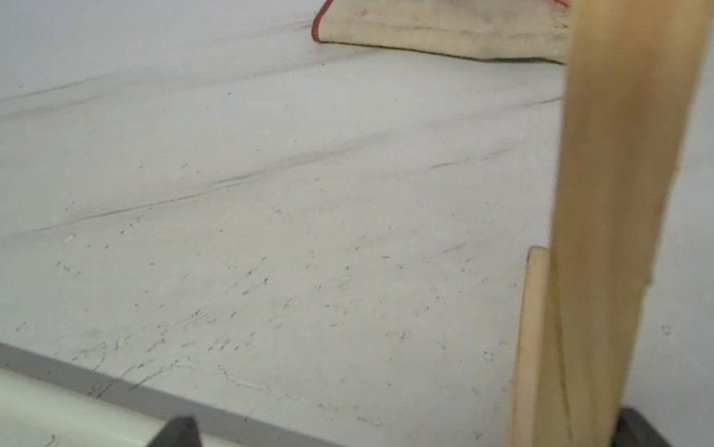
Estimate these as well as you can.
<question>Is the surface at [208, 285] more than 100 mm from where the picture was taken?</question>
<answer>Yes.</answer>
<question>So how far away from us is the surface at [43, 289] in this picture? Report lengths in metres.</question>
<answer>0.271 m.</answer>
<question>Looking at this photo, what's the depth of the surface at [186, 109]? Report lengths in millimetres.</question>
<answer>351 mm.</answer>
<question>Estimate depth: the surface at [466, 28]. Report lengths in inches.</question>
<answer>13.8 in.</answer>
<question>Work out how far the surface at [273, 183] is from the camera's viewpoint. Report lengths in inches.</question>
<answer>11.8 in.</answer>
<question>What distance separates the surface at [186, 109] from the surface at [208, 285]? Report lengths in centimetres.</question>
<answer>13.5 cm.</answer>
